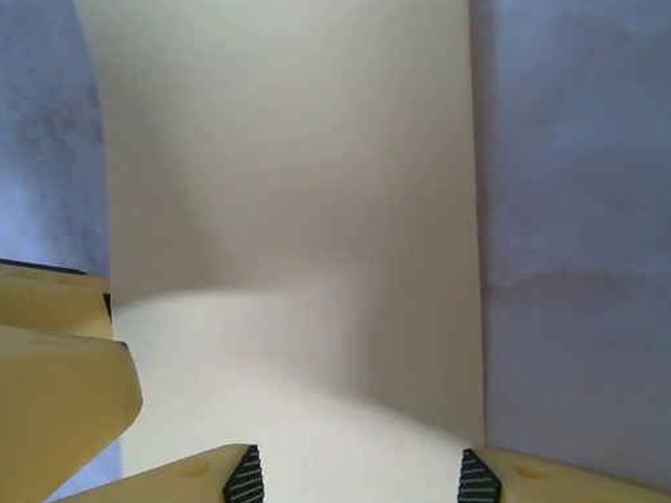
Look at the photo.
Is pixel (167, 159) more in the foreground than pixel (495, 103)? Nope.
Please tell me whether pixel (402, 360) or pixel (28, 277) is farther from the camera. Pixel (28, 277).
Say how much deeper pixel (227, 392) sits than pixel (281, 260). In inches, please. 1.1 inches.
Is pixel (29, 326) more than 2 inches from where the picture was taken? Yep.
